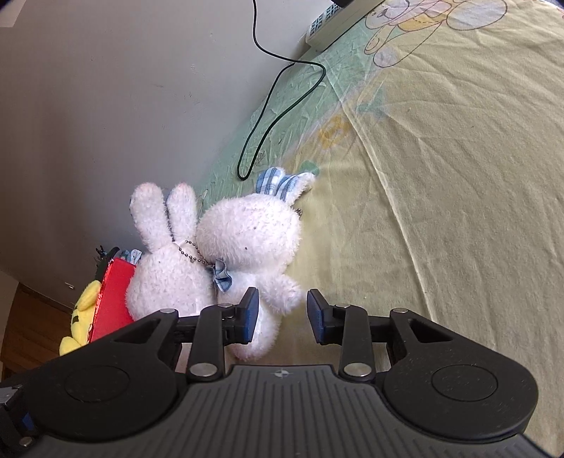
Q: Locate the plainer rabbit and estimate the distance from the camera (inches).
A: column 165, row 267, 7 in
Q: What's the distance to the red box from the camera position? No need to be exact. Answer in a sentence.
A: It's about 8 in away.
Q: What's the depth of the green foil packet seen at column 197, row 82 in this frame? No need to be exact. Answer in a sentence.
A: I can't answer that: there isn't a green foil packet in the photo.
